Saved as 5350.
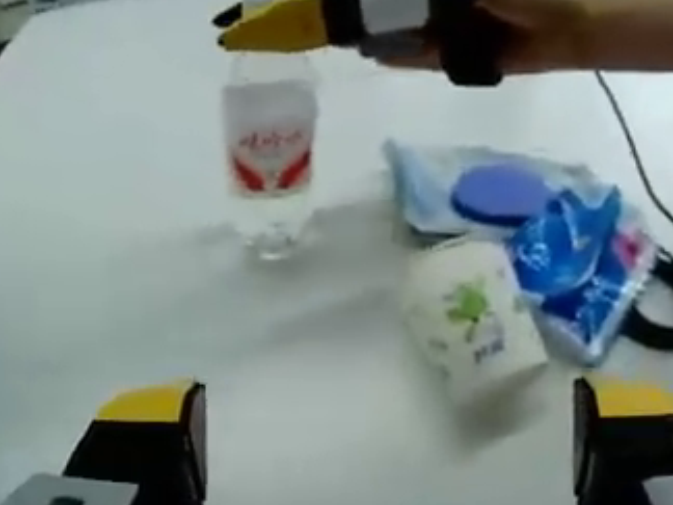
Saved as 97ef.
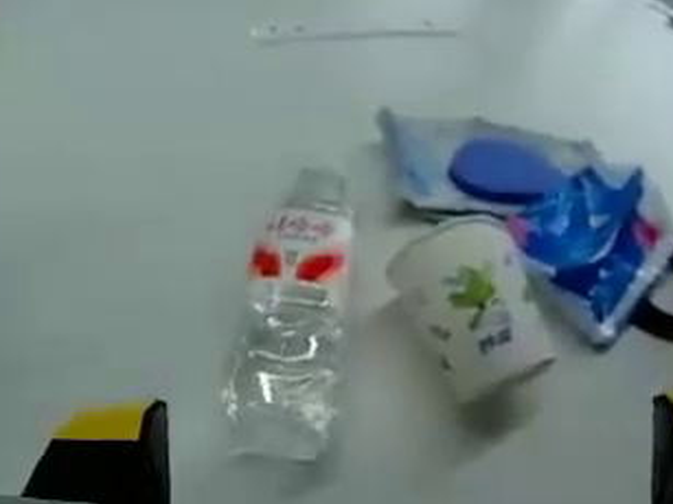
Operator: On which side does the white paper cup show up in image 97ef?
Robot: right
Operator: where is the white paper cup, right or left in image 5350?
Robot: right
